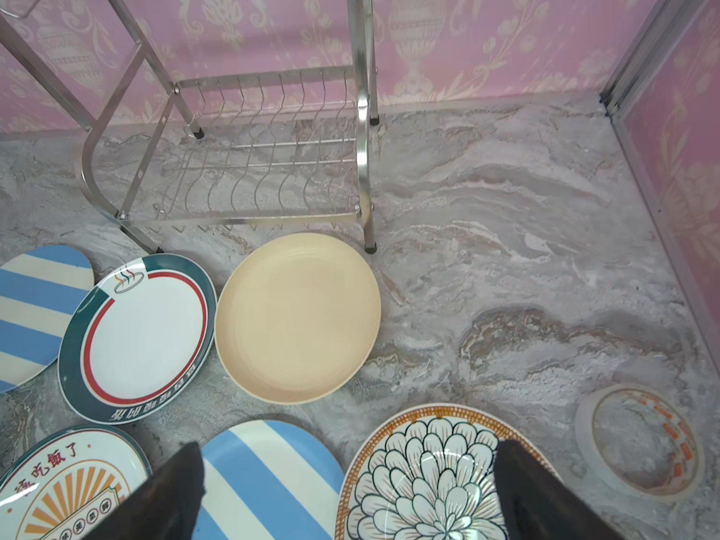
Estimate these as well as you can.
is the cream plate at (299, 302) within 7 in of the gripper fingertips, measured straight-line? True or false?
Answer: false
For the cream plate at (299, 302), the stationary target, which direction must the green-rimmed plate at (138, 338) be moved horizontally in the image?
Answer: right
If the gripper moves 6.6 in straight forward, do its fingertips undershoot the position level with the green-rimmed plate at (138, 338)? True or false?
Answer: true
